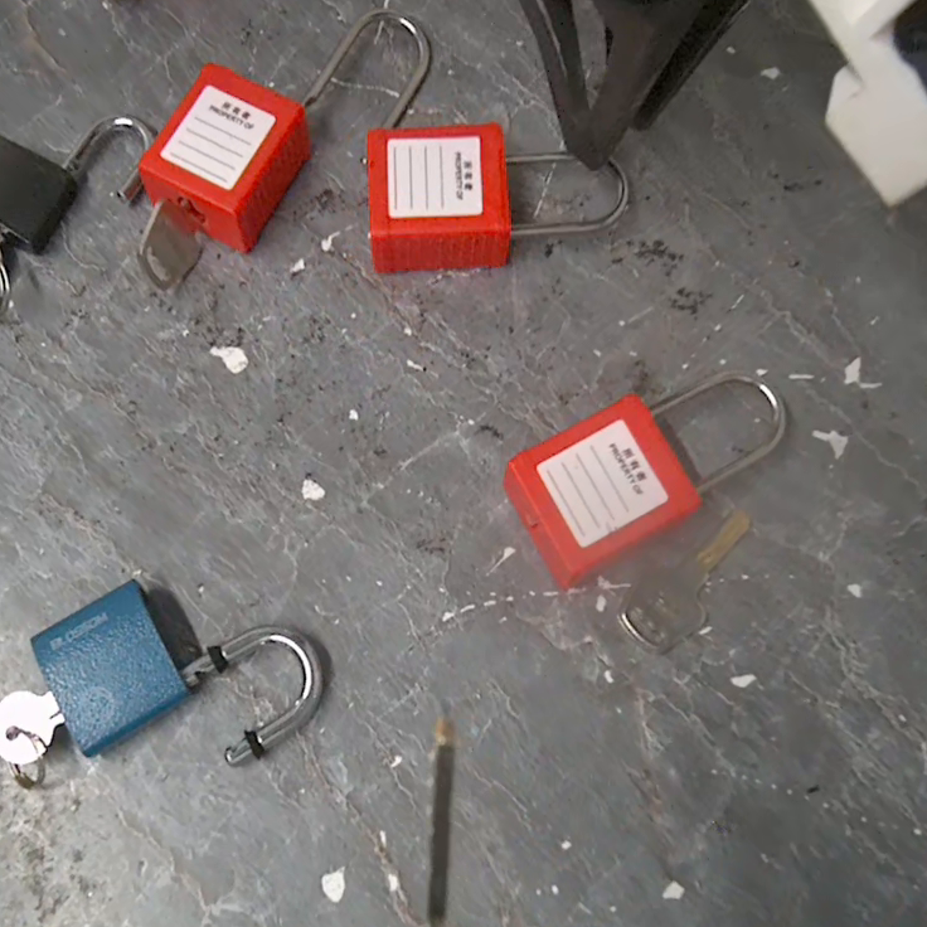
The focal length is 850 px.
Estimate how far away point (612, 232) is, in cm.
29.3
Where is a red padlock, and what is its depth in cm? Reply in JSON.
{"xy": [597, 485], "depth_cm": 25.1}
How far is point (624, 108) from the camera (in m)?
0.247
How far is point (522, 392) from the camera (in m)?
0.279
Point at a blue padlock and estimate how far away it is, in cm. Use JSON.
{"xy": [111, 669], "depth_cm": 24.5}
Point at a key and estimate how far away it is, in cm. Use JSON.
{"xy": [665, 611], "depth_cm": 26.0}
